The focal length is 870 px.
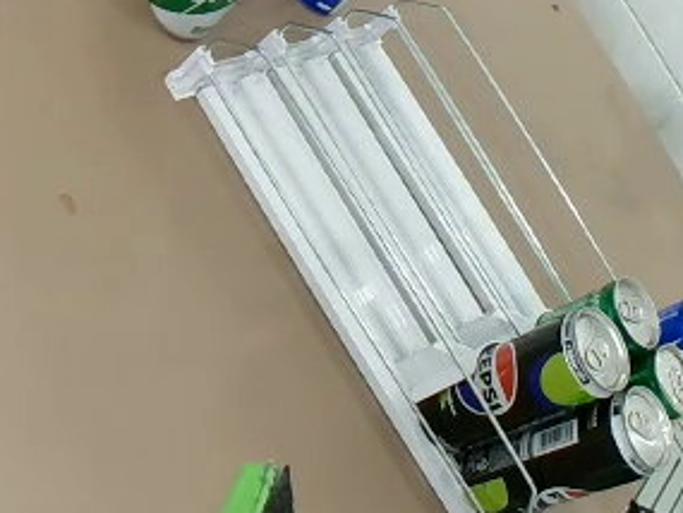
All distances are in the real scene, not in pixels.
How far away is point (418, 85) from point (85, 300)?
391 millimetres

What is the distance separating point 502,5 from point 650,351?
0.506 metres

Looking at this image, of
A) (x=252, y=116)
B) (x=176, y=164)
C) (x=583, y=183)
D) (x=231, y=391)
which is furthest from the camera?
(x=583, y=183)

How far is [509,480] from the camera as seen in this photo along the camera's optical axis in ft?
1.730

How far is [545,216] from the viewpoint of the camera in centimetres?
79.0

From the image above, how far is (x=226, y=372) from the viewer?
19.61 inches

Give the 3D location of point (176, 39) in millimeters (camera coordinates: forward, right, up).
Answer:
(579, -115, 148)

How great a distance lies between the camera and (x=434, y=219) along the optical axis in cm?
67.3

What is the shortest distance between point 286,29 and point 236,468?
0.322 m

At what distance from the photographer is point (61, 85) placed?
0.501 meters

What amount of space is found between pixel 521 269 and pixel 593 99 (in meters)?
0.351

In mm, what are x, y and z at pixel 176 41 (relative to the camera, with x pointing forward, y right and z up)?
(577, -114, 146)

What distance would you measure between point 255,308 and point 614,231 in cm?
48.4

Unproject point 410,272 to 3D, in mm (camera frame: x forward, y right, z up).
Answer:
(622, 50, -11)

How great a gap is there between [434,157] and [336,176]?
0.121 m

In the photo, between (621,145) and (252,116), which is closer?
(252,116)

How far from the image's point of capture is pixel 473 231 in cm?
69.6

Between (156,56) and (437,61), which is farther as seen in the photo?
(437,61)

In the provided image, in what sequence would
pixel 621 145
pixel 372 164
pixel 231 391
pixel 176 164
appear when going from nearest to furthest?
pixel 231 391, pixel 176 164, pixel 372 164, pixel 621 145

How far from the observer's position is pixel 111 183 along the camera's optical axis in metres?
0.498

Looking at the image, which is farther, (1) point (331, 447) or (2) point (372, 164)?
(2) point (372, 164)

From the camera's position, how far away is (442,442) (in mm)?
557

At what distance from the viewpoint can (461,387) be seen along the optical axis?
1.749ft
